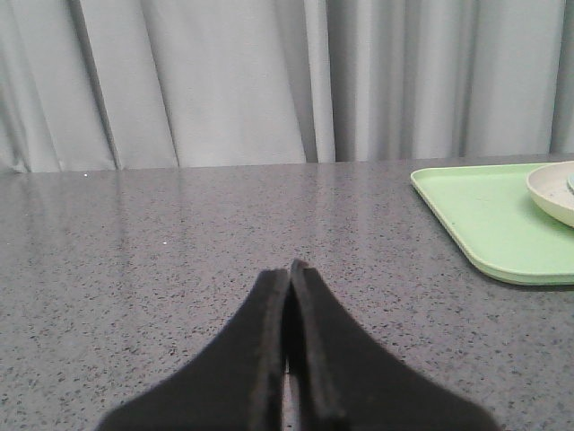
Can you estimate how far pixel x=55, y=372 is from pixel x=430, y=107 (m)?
0.555 m
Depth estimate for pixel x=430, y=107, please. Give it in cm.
63.0 cm
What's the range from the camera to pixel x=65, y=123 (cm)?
64.8 cm
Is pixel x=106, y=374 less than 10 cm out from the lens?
No
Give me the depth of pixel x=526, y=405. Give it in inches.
8.2 in
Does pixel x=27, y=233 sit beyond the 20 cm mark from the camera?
Yes
